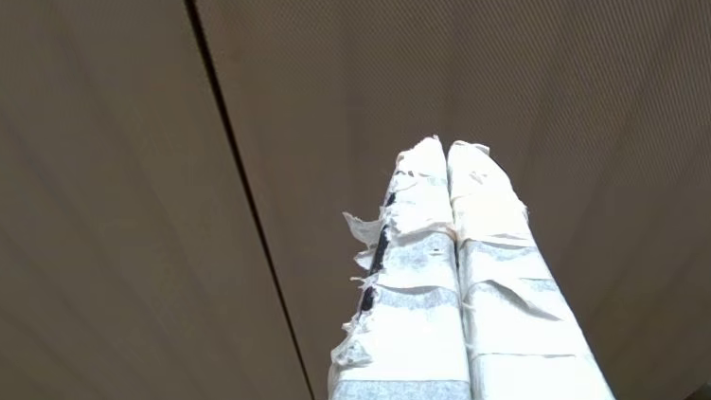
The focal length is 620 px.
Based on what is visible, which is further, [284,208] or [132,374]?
[132,374]

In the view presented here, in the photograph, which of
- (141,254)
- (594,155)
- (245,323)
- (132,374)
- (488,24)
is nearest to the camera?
(488,24)

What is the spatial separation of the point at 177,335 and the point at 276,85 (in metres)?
0.278

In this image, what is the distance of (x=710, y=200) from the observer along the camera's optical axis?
1.097 feet

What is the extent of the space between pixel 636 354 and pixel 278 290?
0.338 metres

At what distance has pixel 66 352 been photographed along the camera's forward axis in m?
0.492

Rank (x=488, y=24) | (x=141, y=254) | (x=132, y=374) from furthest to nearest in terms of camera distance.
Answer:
1. (x=132, y=374)
2. (x=141, y=254)
3. (x=488, y=24)

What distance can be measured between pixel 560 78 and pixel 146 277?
0.279 meters

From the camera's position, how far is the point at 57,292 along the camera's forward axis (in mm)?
411

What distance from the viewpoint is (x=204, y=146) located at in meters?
0.291

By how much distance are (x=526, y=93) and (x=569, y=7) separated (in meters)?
0.043

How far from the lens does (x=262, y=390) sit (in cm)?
58.0

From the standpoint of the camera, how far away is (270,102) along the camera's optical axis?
0.267 m

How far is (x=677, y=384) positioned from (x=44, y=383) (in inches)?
23.96

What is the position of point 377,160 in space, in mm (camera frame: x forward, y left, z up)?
(296, -11, 19)

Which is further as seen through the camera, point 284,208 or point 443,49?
point 284,208

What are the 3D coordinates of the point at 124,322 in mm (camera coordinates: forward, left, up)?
(452, 165, -88)

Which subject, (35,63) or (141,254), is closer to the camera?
(35,63)

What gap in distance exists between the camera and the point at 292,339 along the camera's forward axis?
0.485m

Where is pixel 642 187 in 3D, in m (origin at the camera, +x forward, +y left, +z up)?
(0.319, -0.153, 0.007)

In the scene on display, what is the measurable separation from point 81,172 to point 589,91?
0.238 m

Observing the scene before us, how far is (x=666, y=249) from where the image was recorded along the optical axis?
37.9 centimetres

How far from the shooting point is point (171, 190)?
1.048 feet
